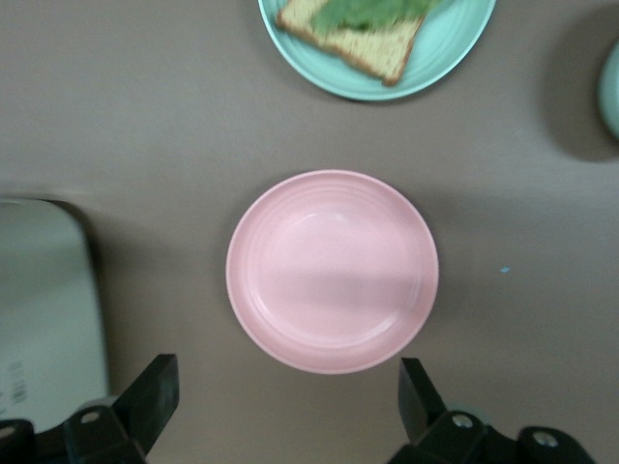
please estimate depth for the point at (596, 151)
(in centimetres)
34.7
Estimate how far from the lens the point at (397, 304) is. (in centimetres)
37.7
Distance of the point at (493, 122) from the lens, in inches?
13.6
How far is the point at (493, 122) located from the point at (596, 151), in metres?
0.101
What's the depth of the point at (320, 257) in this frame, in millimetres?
376
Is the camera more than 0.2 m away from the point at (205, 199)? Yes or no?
yes
